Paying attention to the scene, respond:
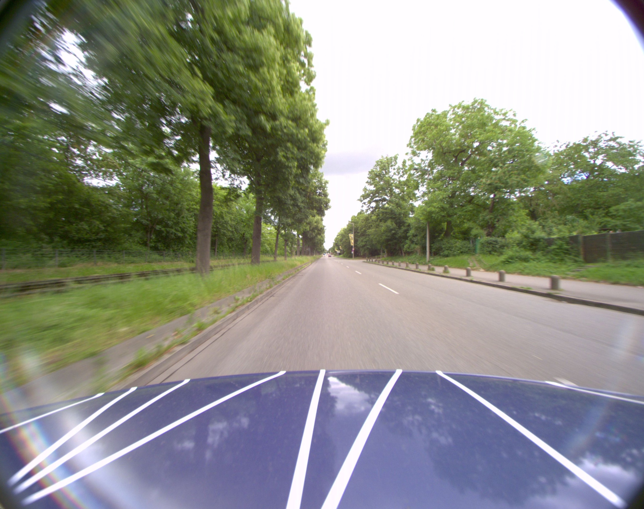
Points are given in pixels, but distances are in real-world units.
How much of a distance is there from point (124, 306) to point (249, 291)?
3688 millimetres

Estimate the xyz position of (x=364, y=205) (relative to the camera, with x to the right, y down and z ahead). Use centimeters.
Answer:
(767, -970, 4253)

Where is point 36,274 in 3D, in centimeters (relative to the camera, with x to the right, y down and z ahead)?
(-1709, 101, 1349)

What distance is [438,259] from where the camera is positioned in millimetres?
25576

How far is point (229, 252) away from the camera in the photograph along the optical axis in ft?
146

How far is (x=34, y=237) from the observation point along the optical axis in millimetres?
15644

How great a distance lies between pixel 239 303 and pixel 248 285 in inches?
59.7

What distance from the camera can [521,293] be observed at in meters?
8.91

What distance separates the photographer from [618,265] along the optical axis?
10.1 m

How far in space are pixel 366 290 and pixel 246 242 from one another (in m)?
47.6

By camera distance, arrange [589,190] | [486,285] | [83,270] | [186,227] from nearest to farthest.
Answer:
[486,285] < [83,270] < [186,227] < [589,190]

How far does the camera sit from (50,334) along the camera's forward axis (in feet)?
10.4

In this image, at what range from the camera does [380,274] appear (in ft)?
61.0

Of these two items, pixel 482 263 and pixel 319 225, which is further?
pixel 319 225

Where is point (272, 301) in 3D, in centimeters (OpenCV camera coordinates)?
(-189, 164, 836)

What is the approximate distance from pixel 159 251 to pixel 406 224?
116 ft

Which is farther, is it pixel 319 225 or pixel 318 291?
pixel 319 225

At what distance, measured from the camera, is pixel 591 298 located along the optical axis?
7516 mm

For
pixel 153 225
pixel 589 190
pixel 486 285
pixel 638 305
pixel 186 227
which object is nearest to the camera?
pixel 638 305

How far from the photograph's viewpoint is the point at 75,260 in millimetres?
16851

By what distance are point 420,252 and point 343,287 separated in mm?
24580

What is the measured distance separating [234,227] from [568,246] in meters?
46.0

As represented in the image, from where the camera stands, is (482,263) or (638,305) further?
(482,263)
